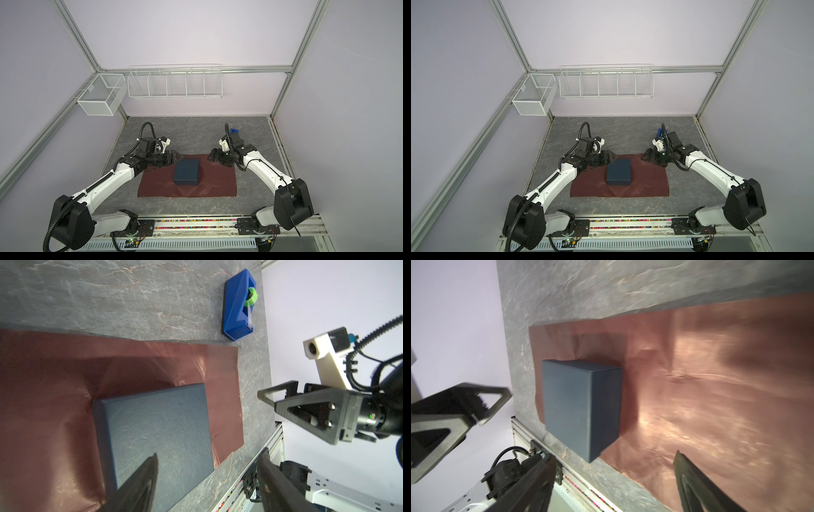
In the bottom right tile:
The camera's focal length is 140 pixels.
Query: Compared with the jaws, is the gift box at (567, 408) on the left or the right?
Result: Going by the photo, left.
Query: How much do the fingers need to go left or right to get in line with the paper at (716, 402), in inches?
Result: Best guess: 4.8 inches to the right.
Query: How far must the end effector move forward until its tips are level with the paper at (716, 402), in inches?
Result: Approx. 2.9 inches.
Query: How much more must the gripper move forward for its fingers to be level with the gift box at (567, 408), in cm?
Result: Looks like 11.6 centimetres.
